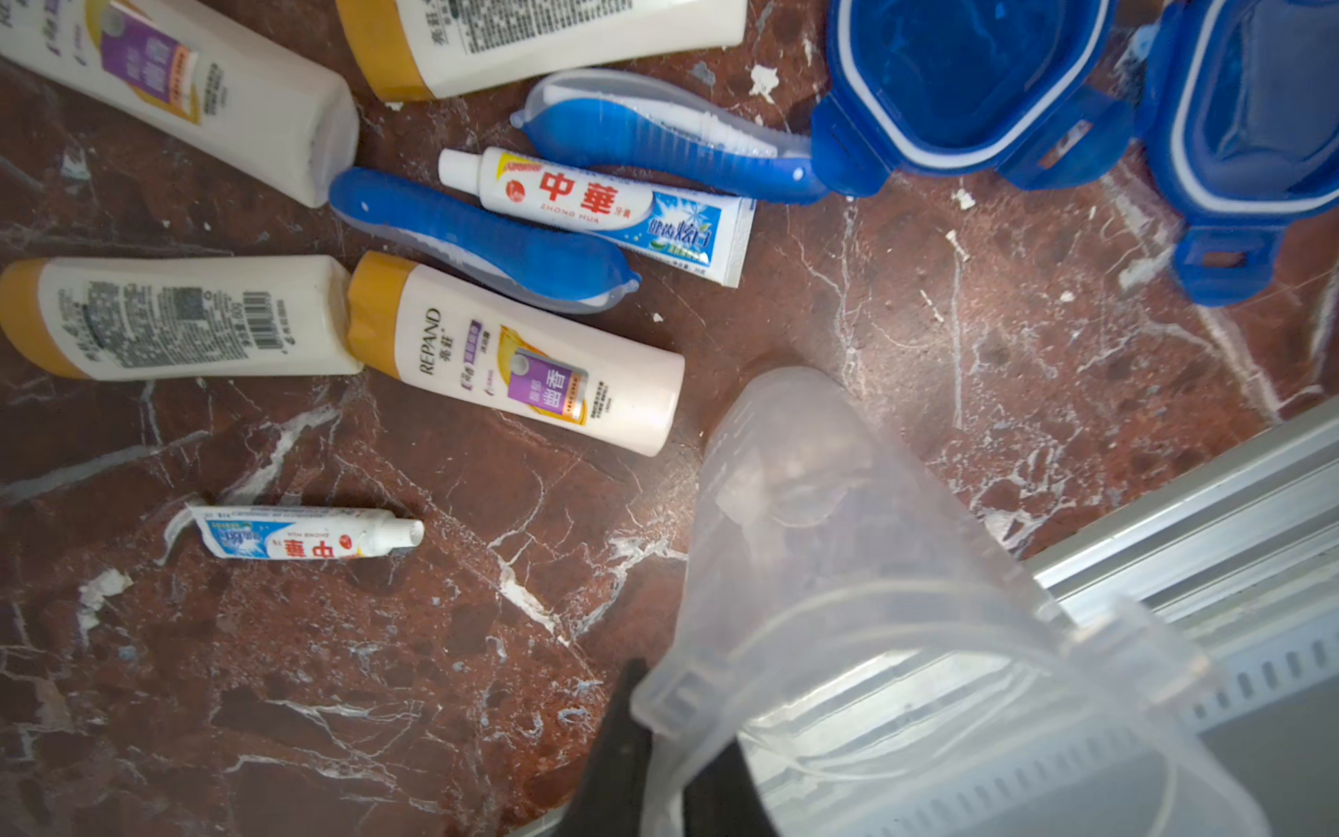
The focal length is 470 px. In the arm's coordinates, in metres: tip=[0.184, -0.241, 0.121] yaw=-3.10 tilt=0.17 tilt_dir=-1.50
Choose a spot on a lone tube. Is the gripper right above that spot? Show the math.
Lone tube: pixel (305, 539)
Going straight down, the gripper lands at: (667, 459)
Error right in the image ≈ -0.157 m
Error up in the image ≈ -0.029 m
Image right, in the arm's axes = (cos(yaw), sin(yaw)) = (cos(-3.10), sin(-3.10)) = (-0.999, -0.042)
Image up, in the arm's axes = (-sin(yaw), cos(yaw)) = (0.042, -0.999)
Move = error right × image right + error up × image up = -0.157 × (-0.999, -0.042) + (-0.029) × (0.042, -0.999) = (0.156, 0.036) m
New position = tip + move = (0.184, -0.241) + (0.156, 0.036) = (0.340, -0.205) m
Length of the move = √(0.156² + 0.036²) = 0.160 m
Lined up (within 0.02 m)? 0.160 ≥ 0.02, so no
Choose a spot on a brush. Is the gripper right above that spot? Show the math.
Brush: pixel (477, 243)
Going straight down, the gripper lands at: (667, 459)
Error right in the image ≈ -0.066 m
Error up in the image ≈ 0.084 m
Image right, in the arm's axes = (cos(yaw), sin(yaw)) = (cos(-3.10), sin(-3.10)) = (-0.999, -0.042)
Image up, in the arm's axes = (-sin(yaw), cos(yaw)) = (0.042, -0.999)
Move = error right × image right + error up × image up = -0.066 × (-0.999, -0.042) + 0.084 × (0.042, -0.999) = (0.069, -0.081) m
New position = tip + move = (0.184, -0.241) + (0.069, -0.081) = (0.253, -0.322) m
Length of the move = √(0.069² + (-0.081)²) = 0.106 m
Lined up (within 0.02 m)? 0.106 ≥ 0.02, so no
